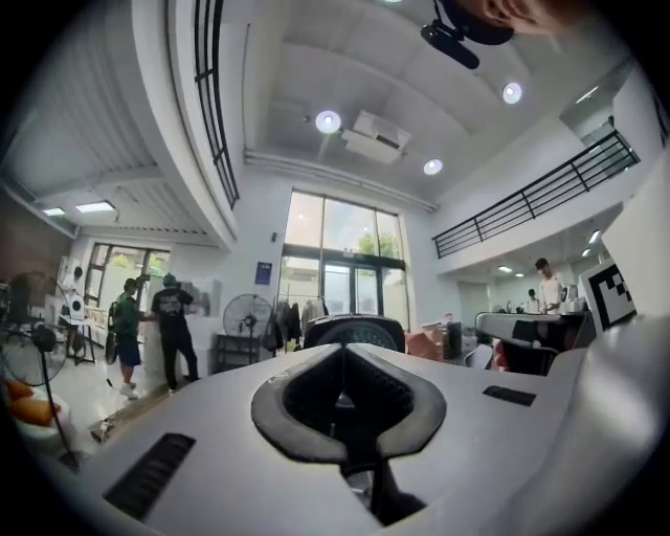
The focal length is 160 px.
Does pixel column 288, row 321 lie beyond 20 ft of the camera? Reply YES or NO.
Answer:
NO
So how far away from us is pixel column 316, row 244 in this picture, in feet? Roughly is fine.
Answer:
13
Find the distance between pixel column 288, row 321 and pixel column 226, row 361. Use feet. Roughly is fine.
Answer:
4
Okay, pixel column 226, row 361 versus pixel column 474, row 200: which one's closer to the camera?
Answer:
pixel column 226, row 361
